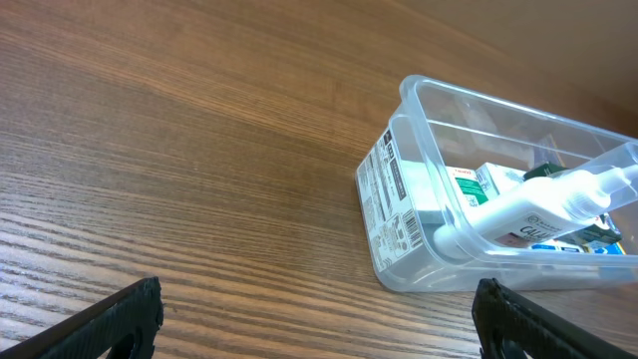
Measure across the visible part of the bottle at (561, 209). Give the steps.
Physical span ≈ 3.6 cm
Endpoints: (549, 177), (570, 231)
Span in pixels = sqrt((570 - 549)^2 + (231 - 177)^2) = 58 px
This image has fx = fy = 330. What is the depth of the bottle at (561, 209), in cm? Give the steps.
Distance from the camera = focal length * physical span / span in pixels = 330 * 3.6 / 58 = 20.5 cm
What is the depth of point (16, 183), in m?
0.182
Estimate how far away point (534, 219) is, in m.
0.197
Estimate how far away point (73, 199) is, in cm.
18.9
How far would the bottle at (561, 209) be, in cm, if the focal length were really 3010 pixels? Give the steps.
Distance from the camera = focal length * physical span / span in pixels = 3010 * 3.6 / 58 = 186.8 cm
